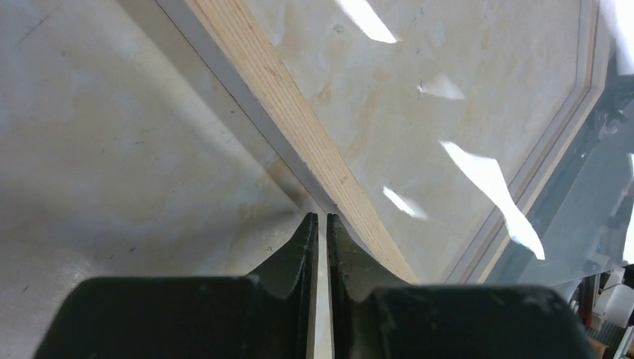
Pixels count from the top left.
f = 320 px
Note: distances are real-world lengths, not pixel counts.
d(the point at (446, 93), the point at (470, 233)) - 14.6 cm
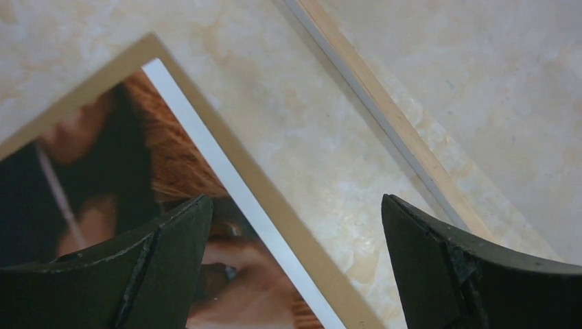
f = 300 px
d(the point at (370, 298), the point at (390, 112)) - 17.6 cm
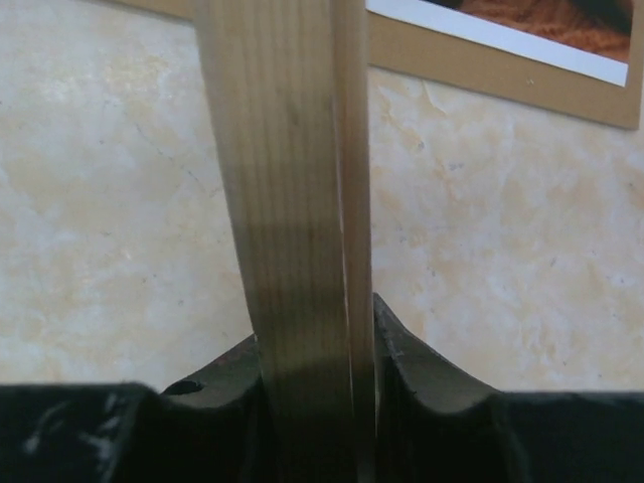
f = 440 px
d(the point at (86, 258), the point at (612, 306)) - 32.4 cm
